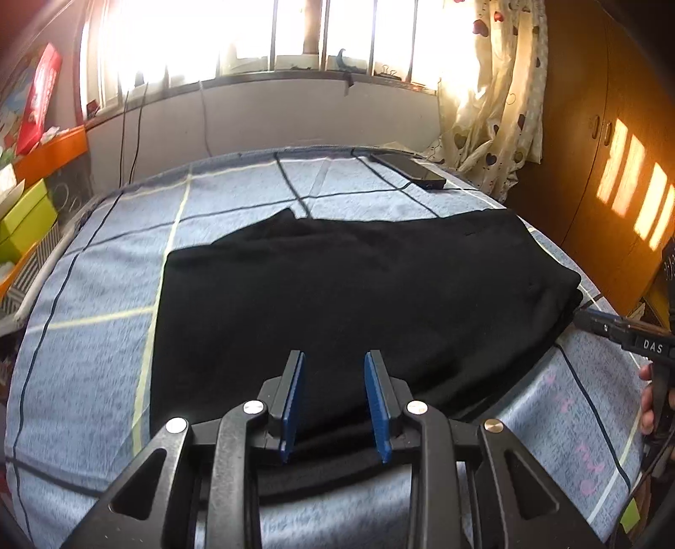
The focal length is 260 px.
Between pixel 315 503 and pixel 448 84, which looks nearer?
pixel 315 503

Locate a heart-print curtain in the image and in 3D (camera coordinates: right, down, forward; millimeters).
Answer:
[498,106], at (521, -580, 535)

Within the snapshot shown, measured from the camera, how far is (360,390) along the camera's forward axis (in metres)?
0.14

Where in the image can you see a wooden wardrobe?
(599,148)

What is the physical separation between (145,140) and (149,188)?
0.850ft

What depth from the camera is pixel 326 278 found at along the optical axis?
0.691 ft

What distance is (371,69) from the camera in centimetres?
54.3

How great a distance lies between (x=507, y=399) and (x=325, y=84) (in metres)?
0.76

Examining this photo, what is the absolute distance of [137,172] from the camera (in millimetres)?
498

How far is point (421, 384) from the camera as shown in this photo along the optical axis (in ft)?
0.46

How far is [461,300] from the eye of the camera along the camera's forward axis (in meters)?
0.20

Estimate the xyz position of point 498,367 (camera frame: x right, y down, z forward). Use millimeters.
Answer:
(113, 52, 146)

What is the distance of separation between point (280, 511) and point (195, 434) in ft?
0.23

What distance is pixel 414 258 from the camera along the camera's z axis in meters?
0.24

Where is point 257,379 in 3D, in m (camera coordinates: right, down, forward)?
(-0.044, 0.052, 0.143)

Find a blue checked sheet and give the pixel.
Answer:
[97,338]

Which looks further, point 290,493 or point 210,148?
point 210,148

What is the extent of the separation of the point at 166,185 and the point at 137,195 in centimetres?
6.0

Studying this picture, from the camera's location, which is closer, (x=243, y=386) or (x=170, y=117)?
(x=243, y=386)

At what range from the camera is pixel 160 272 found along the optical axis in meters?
0.21
